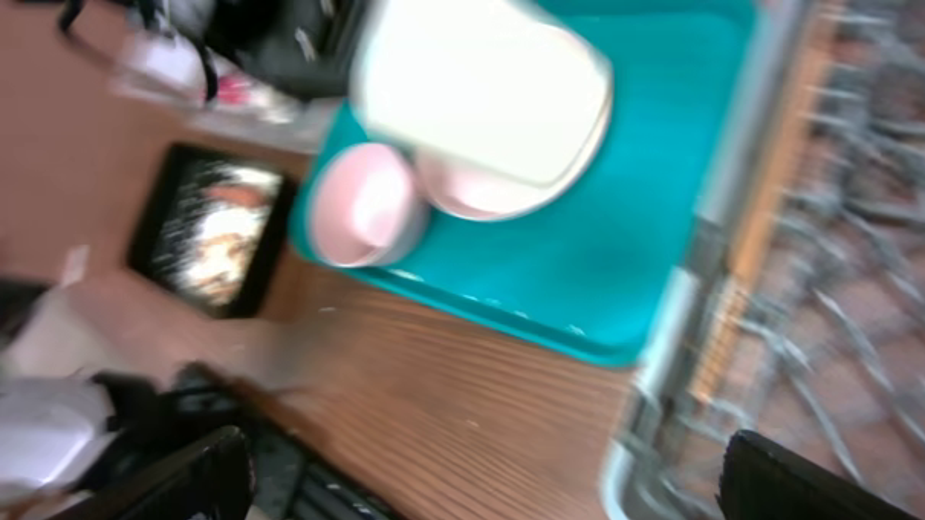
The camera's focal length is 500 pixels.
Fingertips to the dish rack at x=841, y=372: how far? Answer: 28.7 cm
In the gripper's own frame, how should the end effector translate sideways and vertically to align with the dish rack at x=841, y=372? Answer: 20.9 cm to the right, then 10.2 cm down
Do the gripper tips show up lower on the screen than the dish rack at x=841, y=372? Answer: yes
